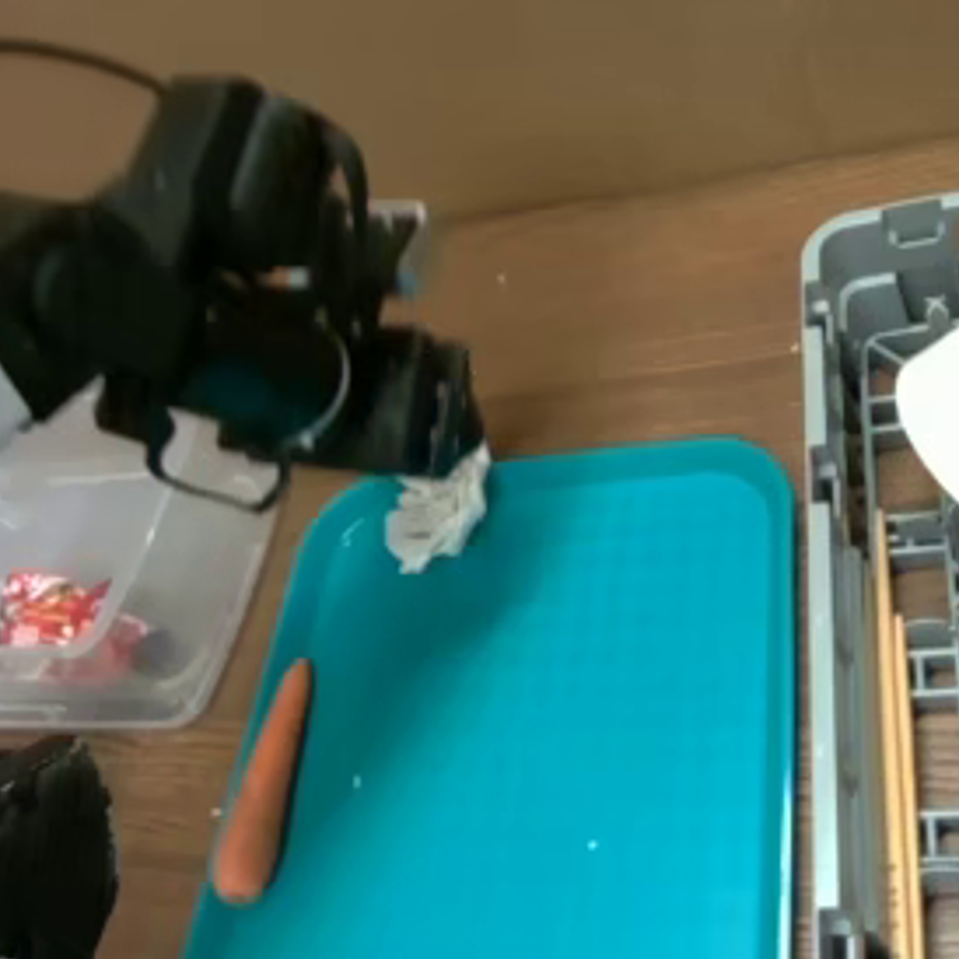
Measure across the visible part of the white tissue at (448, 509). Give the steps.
Physical span ≈ 5.9 cm
Edge pixels: (385, 538), (484, 493)
Span in the image = sqrt((484 - 385)^2 + (538 - 493)^2) = 109 px
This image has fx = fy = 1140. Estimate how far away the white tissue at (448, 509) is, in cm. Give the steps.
Depth = focal length * physical span / span in the image = 1140 * 5.9 / 109 = 61.7 cm
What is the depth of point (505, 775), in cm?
56.6
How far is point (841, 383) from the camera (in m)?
0.556
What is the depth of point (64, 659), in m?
0.588
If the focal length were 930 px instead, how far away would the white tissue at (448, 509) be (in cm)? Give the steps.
Depth = focal length * physical span / span in the image = 930 * 5.9 / 109 = 50.3 cm
